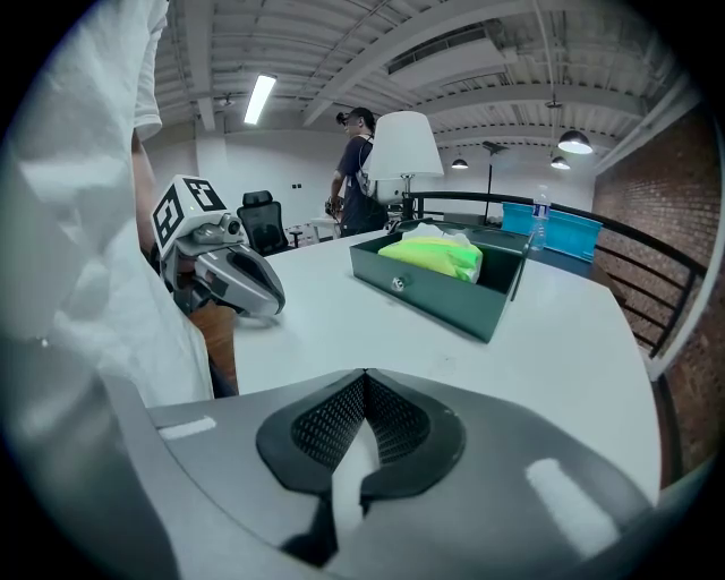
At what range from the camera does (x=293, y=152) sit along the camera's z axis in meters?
2.959

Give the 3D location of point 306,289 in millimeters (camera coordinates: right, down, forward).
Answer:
(-101, 5, 284)

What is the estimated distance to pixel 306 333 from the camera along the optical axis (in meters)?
0.187

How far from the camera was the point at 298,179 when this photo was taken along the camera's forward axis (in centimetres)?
321.0

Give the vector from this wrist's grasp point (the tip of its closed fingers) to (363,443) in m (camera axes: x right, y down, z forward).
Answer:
(0.006, 0.051, -0.017)

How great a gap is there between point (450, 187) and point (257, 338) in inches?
231.07

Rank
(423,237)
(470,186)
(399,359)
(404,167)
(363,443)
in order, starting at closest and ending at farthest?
(363,443) < (399,359) < (423,237) < (404,167) < (470,186)

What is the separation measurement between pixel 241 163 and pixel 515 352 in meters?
4.250

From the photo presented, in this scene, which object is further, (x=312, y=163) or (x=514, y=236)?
(x=312, y=163)

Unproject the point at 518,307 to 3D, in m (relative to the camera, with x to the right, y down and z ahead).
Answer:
(0.216, 0.030, 0.193)

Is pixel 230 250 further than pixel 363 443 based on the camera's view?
Yes

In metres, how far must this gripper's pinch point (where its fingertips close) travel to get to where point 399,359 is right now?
0.060

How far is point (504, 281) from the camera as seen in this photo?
21.0 centimetres

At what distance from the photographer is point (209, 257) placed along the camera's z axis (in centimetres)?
14.3

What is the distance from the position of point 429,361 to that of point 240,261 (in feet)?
0.820

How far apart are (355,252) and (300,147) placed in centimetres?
426.7

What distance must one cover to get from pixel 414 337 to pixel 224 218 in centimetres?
26.3

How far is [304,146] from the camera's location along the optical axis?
9.941 feet

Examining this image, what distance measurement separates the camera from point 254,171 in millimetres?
2659

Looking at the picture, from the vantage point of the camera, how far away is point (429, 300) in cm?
19.5

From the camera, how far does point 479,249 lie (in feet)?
0.740

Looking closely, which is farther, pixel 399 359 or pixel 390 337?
pixel 390 337

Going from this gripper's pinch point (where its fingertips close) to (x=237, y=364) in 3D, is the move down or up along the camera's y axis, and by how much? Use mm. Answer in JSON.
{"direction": "down", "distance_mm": 28}

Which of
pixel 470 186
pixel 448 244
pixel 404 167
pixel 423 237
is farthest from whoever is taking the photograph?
pixel 470 186

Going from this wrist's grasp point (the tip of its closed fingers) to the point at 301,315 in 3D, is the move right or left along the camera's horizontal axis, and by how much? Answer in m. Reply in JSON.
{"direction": "left", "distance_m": 0.078}

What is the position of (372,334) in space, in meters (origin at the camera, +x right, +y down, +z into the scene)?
(0.008, 0.053, 0.182)

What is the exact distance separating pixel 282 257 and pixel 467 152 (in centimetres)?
579.2
